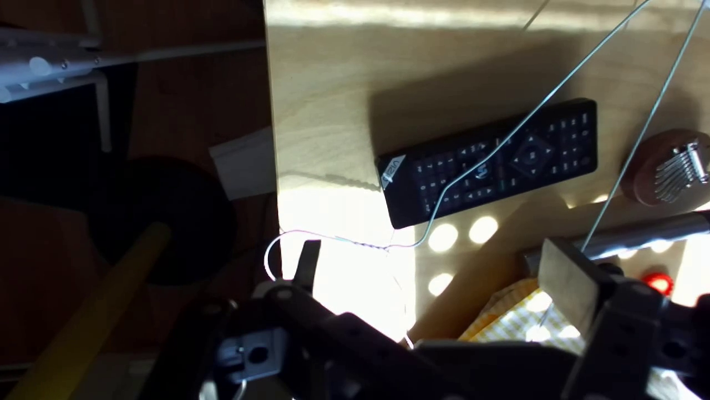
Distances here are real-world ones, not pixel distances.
Based on this photo, what's the distance between pixel <117, 301> and pixel <630, 370>? No need to be exact. Spell it out. Answer: thirty-five inches
From where this photo was taken, how far away is the thumb piano at pixel <665, 167>? No need to be exact. Spell it out. Answer: twelve inches
Which is nearer in depth, pixel <18, 51> or the black remote at pixel <488, 163>? Answer: the black remote at pixel <488, 163>
Would you say pixel <117, 301> or pixel <630, 370> is farther from the camera? Answer: pixel <117, 301>
distance the black remote at pixel <488, 163> and the thumb piano at pixel <665, 167>
No need to be exact. Spell it out. Answer: six inches
